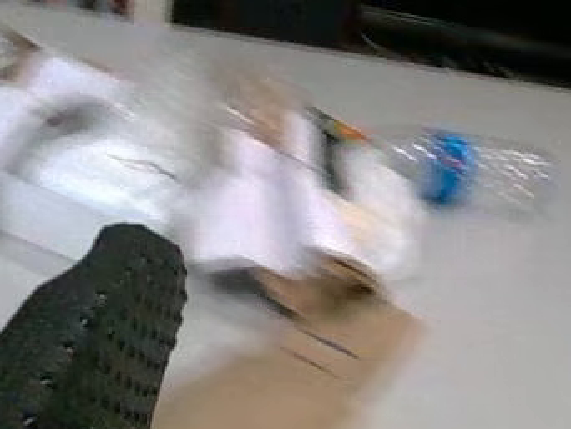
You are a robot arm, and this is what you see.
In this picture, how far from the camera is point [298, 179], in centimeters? 35.2 centimeters
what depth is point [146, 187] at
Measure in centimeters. 35.5 centimeters
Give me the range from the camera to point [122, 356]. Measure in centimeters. 7.9 centimeters
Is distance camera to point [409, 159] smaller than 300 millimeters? No
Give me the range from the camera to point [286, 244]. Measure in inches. 12.9 inches
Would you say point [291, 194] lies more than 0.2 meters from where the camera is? Yes
